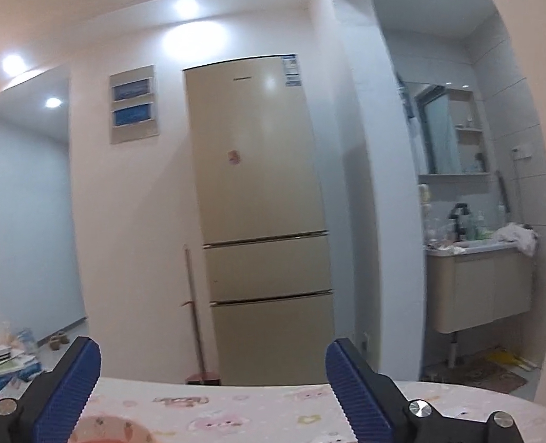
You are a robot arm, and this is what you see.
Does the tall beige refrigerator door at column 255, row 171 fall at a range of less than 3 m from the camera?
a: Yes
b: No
a
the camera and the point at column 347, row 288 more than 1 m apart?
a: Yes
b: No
a
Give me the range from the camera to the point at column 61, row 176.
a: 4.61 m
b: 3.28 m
b
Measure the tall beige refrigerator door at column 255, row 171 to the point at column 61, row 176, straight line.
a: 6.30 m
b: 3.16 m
b
